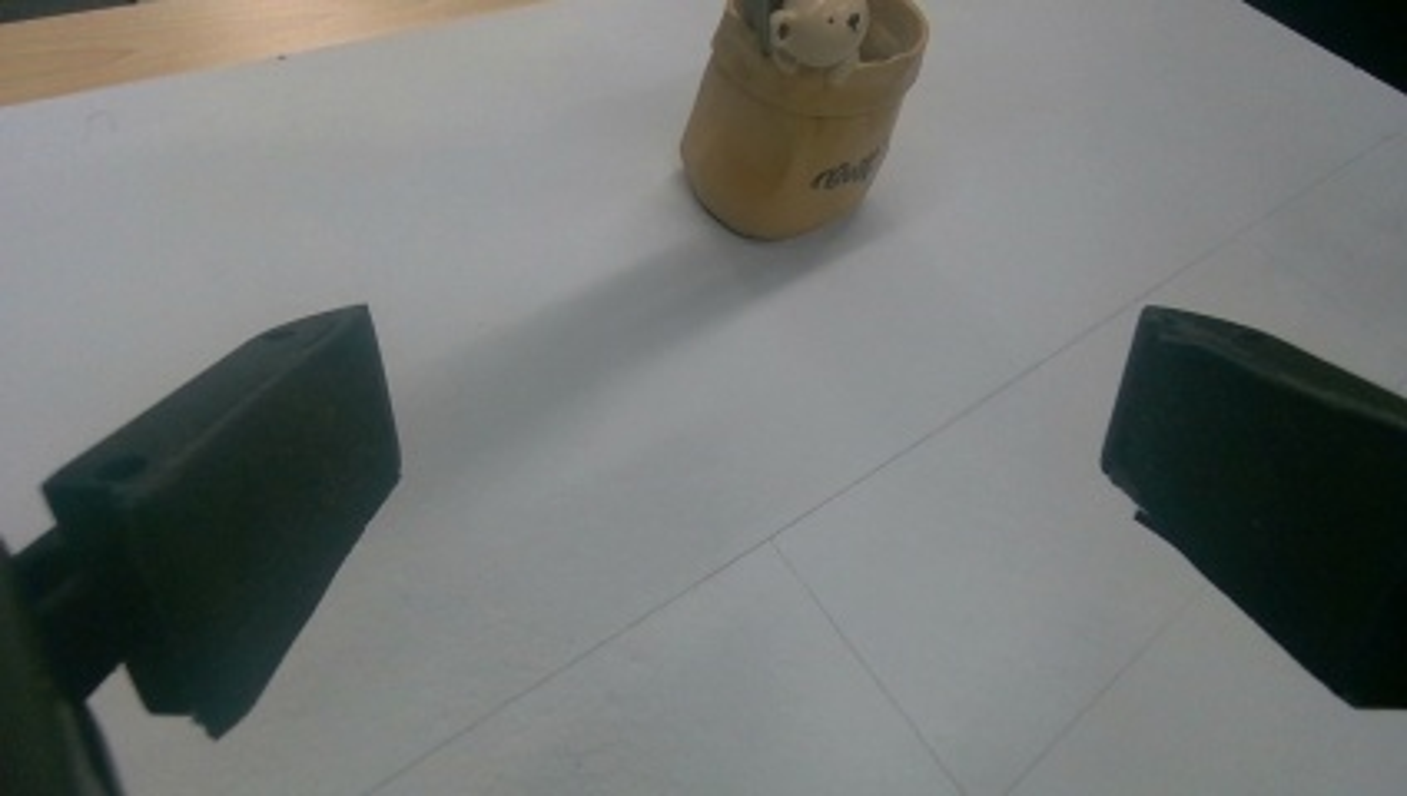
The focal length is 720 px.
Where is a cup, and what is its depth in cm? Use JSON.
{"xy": [804, 147], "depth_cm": 25.9}
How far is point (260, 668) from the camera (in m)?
0.065
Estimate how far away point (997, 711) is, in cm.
20.6
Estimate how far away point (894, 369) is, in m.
0.272
